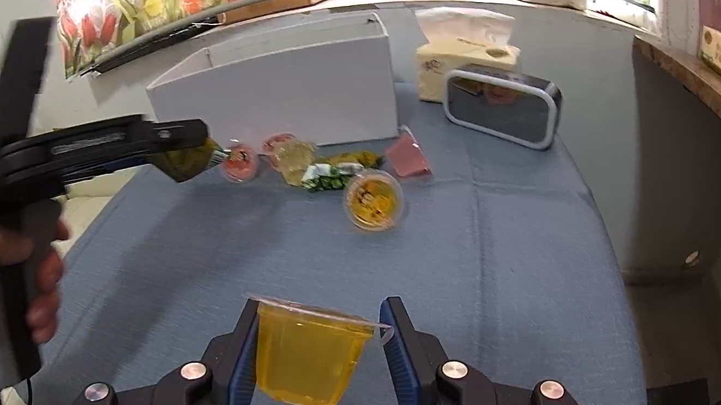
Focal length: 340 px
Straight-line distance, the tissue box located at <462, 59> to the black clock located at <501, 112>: 97 millimetres.
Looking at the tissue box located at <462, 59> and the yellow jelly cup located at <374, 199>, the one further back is the tissue box.
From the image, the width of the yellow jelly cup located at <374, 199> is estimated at 47 millimetres.
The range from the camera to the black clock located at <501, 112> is 313 millimetres.
